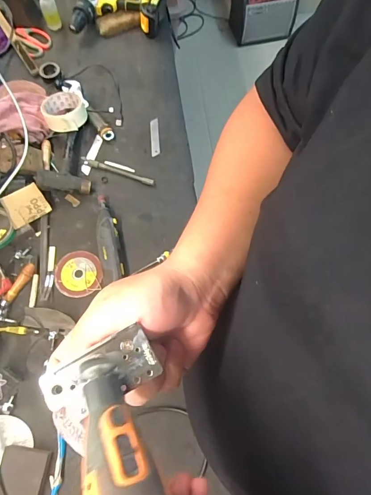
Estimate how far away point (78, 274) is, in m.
0.686
